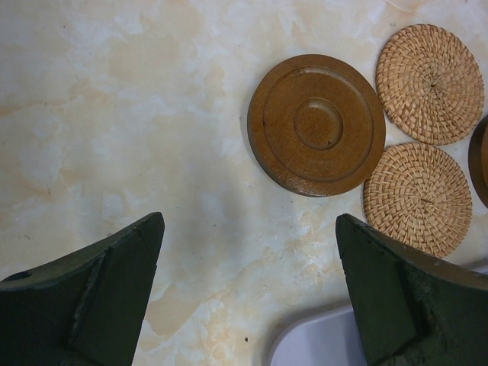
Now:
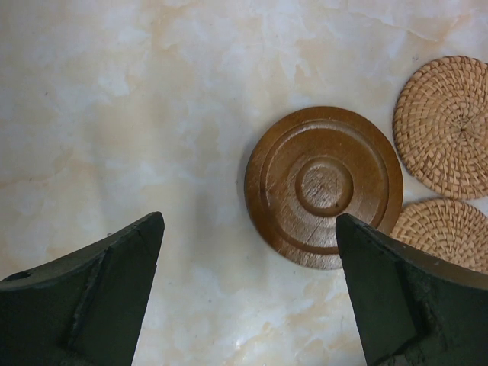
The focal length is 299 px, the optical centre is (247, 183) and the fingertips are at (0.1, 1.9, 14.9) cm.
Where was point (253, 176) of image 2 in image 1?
[256, 110]
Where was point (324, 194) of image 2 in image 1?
[318, 131]
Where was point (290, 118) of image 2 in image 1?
[288, 62]
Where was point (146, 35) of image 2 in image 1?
out of view
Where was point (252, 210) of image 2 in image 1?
[255, 141]
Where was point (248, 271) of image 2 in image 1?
[250, 198]
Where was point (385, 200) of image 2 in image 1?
[370, 139]
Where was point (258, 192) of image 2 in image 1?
[261, 125]
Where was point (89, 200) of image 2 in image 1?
[103, 126]
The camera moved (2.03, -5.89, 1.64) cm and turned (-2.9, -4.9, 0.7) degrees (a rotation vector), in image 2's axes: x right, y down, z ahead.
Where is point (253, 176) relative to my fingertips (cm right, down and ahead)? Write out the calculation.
Match in image 1: (256, 110)
Lens distortion: small
With the camera's turn undone = (256, 110) rotated by (2.9, 4.9, -0.7) degrees = (281, 93)
Disparity in y = 93 - 176 = -83 px
Pixels from centre = 93 - 183 = -90 px
Depth = (focal length × move down - pixels from centre × move ahead) / disparity = (299 × (-5.89) - (-90) × 1.64) / (-83) = (-1761.11 - (-147.6)) / (-83) = -1613.51 / (-83) = 19.4 cm
Right of the camera = (x - centre x) × depth / focal length = (253 - 247) × 19.4 / 299 = 0.4 cm
Down from the camera = (y - centre y) × depth / focal length = (176 - 183) × 19.4 / 299 = -0.5 cm
Offset = (right, down, depth) - fingertips = (0.4, -0.5, 19.4) - (0.1, 1.9, 14.9) = (0.3, -2.4, 4.5) cm
Between the fingers? no
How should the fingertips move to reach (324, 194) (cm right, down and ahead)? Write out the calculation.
Match in image 1: (318, 131)
Lens distortion: small
With the camera's turn undone = (318, 131) rotated by (2.9, 4.9, -0.7) degrees = (346, 113)
Disparity in y = 113 - 194 = -81 px
Pixels from centre = 113 - 183 = -70 px
Depth = (focal length × move down - pixels from centre × move ahead) / disparity = (299 × (-5.89) - (-70) × 1.64) / (-81) = (-1761.11 - (-114.8)) / (-81) = -1646.31 / (-81) = 20.3 cm
Right of the camera = (x - centre x) × depth / focal length = (324 - 247) × 20.3 / 299 = 5.2 cm
Down from the camera = (y - centre y) × depth / focal length = (194 - 183) × 20.3 / 299 = 0.7 cm
Offset = (right, down, depth) - fingertips = (5.2, 0.7, 20.3) - (0.1, 1.9, 14.9) = (5.1, -1.2, 5.4) cm
Between the fingers? no
